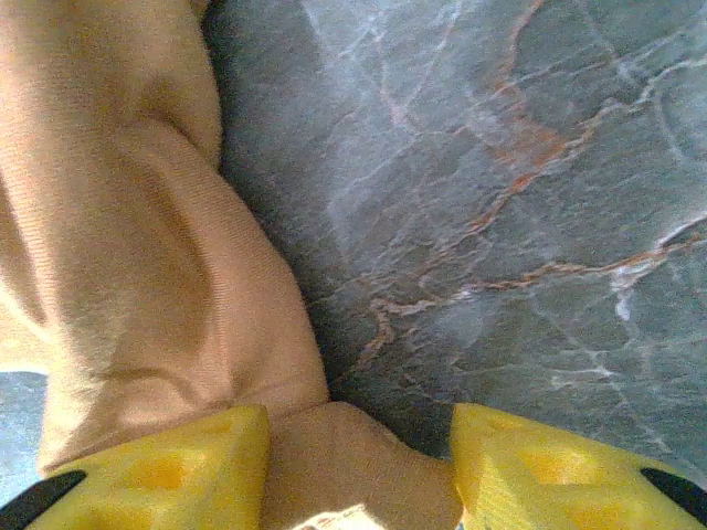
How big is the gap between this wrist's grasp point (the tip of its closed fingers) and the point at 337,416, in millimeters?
7

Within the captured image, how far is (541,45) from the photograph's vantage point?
0.065 meters

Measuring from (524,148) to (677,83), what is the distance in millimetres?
22

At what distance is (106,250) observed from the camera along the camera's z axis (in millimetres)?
80

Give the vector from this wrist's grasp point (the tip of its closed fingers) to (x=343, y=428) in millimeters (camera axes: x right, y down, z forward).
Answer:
(-4, 2, 2)

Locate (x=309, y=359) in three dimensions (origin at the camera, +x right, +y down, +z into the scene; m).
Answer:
(-0.011, 0.022, 0.099)

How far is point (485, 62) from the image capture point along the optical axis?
0.224 feet

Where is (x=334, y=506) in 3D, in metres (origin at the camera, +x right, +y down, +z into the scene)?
(-0.005, 0.048, 0.085)

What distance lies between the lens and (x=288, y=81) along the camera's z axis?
0.083m

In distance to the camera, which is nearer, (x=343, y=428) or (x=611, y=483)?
(x=611, y=483)

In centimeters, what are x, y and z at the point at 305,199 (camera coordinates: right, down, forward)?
(-1.1, -1.3, 9.3)

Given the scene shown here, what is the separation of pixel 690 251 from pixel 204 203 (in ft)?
0.283

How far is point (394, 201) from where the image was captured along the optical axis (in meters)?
0.085

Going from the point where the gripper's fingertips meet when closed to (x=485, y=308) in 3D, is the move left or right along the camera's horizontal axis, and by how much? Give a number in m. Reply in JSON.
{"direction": "right", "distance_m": 0.025}

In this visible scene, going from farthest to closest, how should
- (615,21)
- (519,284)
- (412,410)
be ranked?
(412,410) > (519,284) > (615,21)

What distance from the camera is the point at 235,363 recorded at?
0.092 metres

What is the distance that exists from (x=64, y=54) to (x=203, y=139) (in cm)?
2.7

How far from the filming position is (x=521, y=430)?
0.250 ft

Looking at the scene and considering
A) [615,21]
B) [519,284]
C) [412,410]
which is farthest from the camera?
[412,410]

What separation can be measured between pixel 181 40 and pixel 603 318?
0.306 ft

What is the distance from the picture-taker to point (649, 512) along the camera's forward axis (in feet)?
0.179

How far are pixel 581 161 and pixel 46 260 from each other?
0.094 m

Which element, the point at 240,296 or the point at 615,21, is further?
the point at 240,296

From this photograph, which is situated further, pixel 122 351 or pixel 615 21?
pixel 122 351

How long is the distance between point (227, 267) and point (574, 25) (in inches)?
2.89

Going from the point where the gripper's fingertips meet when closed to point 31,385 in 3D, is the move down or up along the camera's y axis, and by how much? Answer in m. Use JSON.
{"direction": "down", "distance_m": 0.021}

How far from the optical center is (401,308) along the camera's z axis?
96 mm
